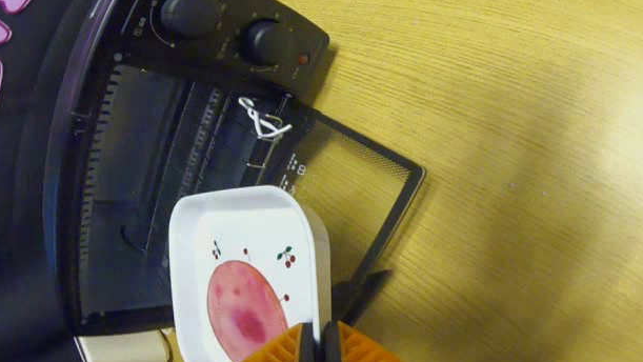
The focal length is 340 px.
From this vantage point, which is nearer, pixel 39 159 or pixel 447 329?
pixel 447 329

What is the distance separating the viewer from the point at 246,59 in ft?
0.74

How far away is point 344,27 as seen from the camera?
0.29 metres

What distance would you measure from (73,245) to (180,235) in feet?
0.28

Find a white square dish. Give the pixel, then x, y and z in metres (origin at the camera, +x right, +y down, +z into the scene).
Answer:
[263, 227], at (-0.033, 0.030, 0.191)

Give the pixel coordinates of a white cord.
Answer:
[263, 124]

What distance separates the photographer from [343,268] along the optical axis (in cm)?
27.2

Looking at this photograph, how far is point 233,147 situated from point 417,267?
0.583ft

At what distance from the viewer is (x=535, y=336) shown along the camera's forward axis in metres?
0.17

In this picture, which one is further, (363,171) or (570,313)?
(363,171)

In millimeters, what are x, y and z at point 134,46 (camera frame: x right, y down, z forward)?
(-112, -93, 171)

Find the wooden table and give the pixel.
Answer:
(568, 111)

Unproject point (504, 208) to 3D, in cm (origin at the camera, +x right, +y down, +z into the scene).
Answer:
(11.8, 2.0, 20.1)

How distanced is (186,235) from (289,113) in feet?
0.43

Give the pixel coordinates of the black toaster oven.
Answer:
(137,143)

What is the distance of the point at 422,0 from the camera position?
0.784 ft

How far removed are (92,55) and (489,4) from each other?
0.27 metres

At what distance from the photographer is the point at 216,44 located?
20.5 cm

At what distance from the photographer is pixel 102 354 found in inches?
15.07

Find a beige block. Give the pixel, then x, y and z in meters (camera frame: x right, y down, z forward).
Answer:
(123, 356), at (-0.314, 0.315, 0.410)

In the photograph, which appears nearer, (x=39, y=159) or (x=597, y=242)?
(x=597, y=242)

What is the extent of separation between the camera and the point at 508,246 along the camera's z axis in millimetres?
196
